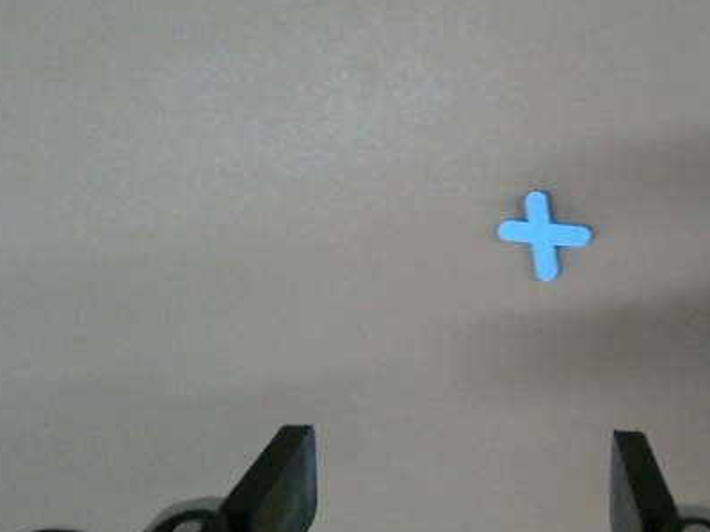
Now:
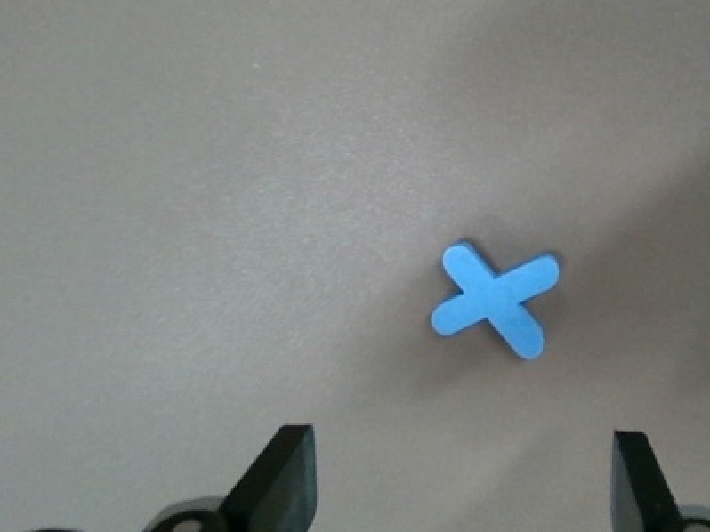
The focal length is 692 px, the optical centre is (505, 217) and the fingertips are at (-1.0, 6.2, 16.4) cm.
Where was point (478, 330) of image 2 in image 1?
[523, 247]
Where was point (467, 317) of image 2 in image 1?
[520, 236]
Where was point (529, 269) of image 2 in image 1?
[572, 229]
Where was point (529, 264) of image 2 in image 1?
[574, 226]
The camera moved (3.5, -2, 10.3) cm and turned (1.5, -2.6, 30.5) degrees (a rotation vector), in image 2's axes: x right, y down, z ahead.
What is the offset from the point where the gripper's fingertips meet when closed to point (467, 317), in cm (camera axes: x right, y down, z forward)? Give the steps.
In image 1: (520, 236)
Lens distortion: small
Corrected for the turn = (520, 236) rotated by (-1.5, 2.6, -30.5) degrees = (562, 235)
Disparity in x = 562 - 467 = 95 px
Pixels from centre = 562 - 505 = 57 px
Depth = (focal length × move right - pixels from centre × move ahead) / disparity = (692 × 3.5 - 57 × 10.3) / 95 = (2422 - 587.1) / 95 = 1834.9 / 95 = 19.3 cm
Right of the camera = (x - centre x) × depth / focal length = (467 - 505) × 19.3 / 692 = -1.1 cm
Down from the camera = (y - centre y) × depth / focal length = (317 - 217) × 19.3 / 692 = 2.8 cm
From the fingertips = (right, down, depth) - fingertips = (-1.1, 2.8, 19.3) - (-1.0, 6.2, 16.4) = (-0.1, -3.4, 2.9) cm
If I closed now, would that point be between the fingertips? no
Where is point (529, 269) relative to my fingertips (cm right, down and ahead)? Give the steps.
In image 1: (572, 229)
Lens distortion: small
Corrected for the turn = (572, 229) rotated by (-1.5, 2.6, -30.5) degrees = (604, 202)
Disparity in x = 604 - 529 = 75 px
Pixels from centre = 604 - 505 = 99 px
Depth = (focal length × move right - pixels from centre × move ahead) / disparity = (692 × 3.5 - 99 × 10.3) / 75 = (2422 - 1019.7) / 75 = 1402.3 / 75 = 18.7 cm
Right of the camera = (x - centre x) × depth / focal length = (529 - 505) × 18.7 / 692 = 0.6 cm
Down from the camera = (y - centre y) × depth / focal length = (269 - 217) × 18.7 / 692 = 1.4 cm
From the fingertips = (right, down, depth) - fingertips = (0.6, 1.4, 18.7) - (-1.0, 6.2, 16.4) = (1.6, -4.8, 2.3) cm
If I closed now, would that point be between the fingertips? no
